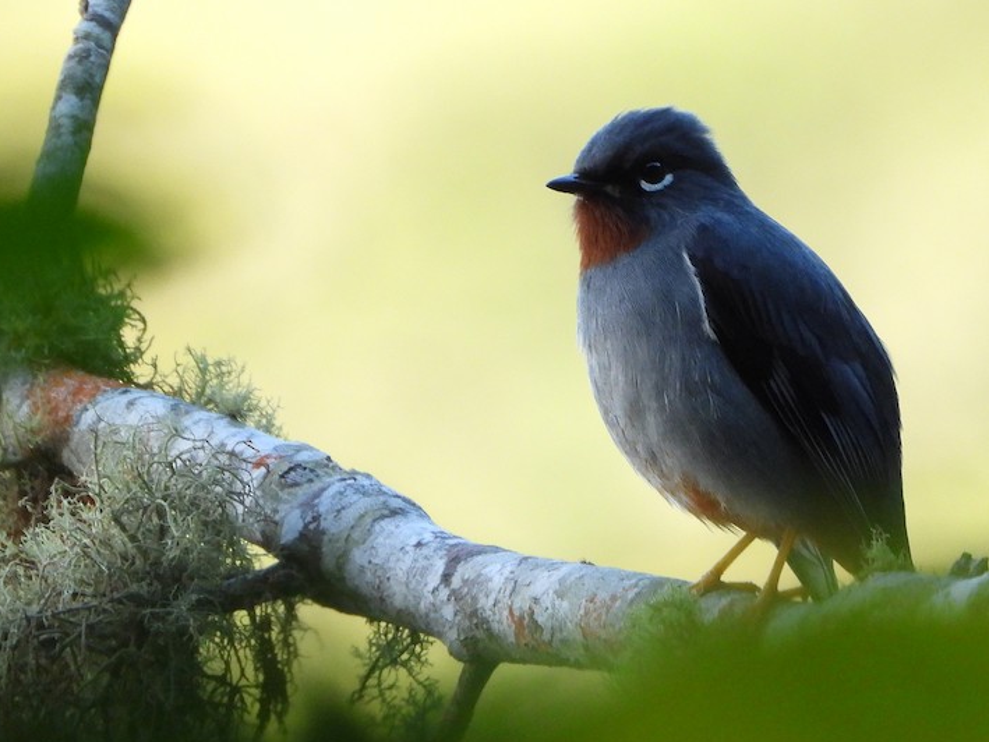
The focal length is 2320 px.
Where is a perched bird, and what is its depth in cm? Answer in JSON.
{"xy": [731, 353], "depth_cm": 60.9}
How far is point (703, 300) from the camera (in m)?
0.613
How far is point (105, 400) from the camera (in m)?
0.521
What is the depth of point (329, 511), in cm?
50.1
